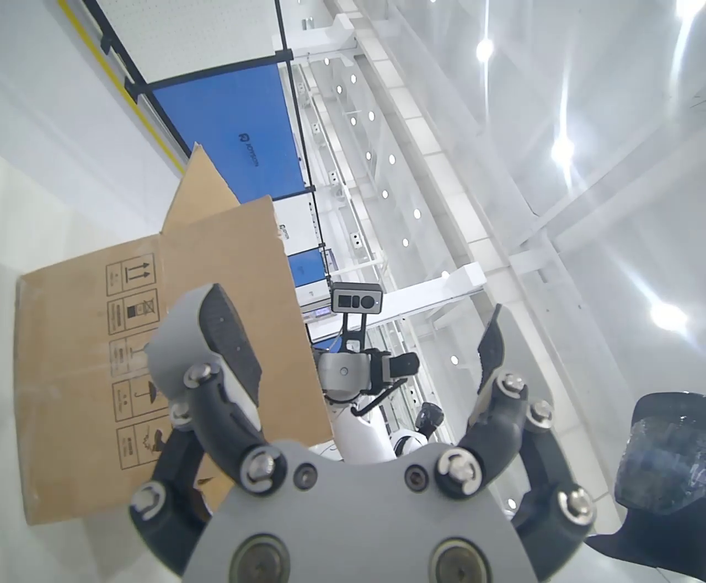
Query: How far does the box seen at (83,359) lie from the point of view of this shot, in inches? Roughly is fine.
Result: Estimated at 9 in.
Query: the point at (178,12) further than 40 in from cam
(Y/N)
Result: Y
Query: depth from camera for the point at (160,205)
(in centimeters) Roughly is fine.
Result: 177 cm, roughly.
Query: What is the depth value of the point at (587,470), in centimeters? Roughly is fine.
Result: The point at (587,470) sits about 392 cm away.
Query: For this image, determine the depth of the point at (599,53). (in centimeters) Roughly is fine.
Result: It's roughly 259 cm from the lens.
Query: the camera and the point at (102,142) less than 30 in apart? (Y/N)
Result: N
